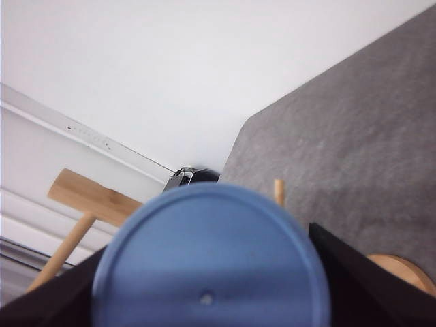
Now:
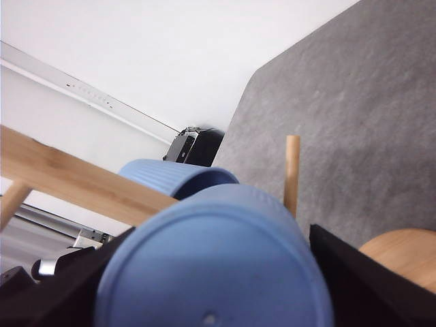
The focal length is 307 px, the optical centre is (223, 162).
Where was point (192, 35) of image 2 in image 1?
[191, 87]
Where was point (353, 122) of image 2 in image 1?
[330, 167]
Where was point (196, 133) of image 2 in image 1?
[191, 174]
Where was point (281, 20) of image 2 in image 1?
[268, 78]
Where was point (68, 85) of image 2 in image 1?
[69, 128]
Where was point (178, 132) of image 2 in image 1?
[173, 172]
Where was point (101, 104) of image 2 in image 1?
[100, 146]
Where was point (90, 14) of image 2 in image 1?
[98, 68]
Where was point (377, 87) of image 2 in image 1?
[349, 139]
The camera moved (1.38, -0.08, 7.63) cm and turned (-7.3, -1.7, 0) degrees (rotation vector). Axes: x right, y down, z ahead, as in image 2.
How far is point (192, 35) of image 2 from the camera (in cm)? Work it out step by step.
In image 1: (191, 87)
Lens distortion: small
Without the rotation = (191, 87) rotated by (7.3, 1.7, 0) degrees = (199, 44)
Shift in y = 44 − 35 = 9 px, too small to triangulate
Estimated depth ≈ 89.7 cm
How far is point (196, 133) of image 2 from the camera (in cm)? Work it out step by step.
In image 1: (191, 174)
Lens distortion: small
Without the rotation = (191, 174) rotated by (7.3, 1.7, 0) degrees = (200, 135)
Shift in x = 200 − 196 = 4 px, too small to triangulate
Estimated depth ≈ 155.4 cm
